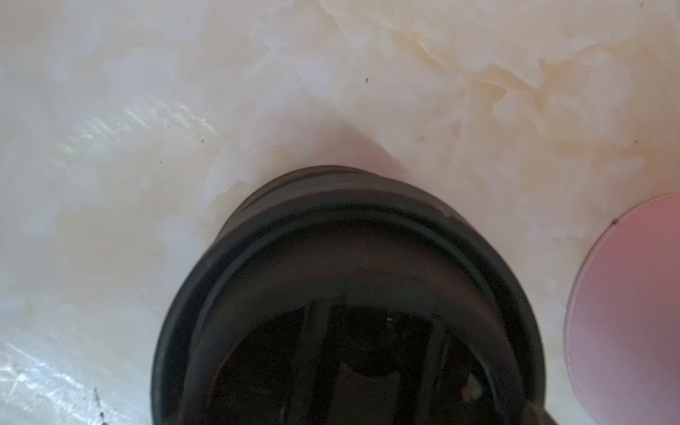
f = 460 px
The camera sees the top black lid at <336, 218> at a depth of 9.8 centimetres.
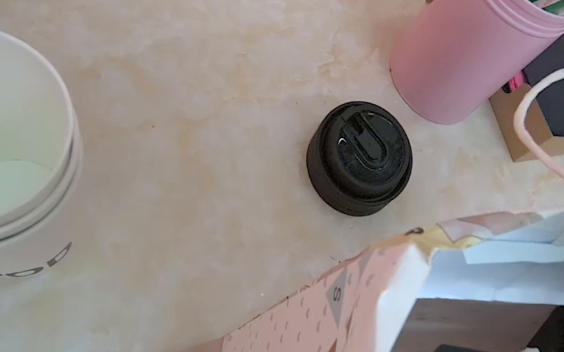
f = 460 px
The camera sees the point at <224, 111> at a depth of 41.0 centimetres.
